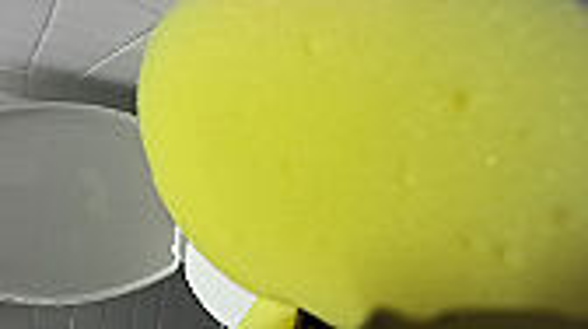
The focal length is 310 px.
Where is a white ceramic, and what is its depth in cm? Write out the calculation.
Location: (89, 246)
Opposite edges: (90, 106), (90, 299)
Apparent size = 299 − 106 = 193 px
Physical size ≈ 37.8 cm
Distance = focal length × physical size ÷ apparent size = 310 × 37.8 ÷ 193 = 60.7 cm
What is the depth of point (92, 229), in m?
0.632
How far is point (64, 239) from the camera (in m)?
0.603
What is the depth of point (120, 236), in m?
0.653
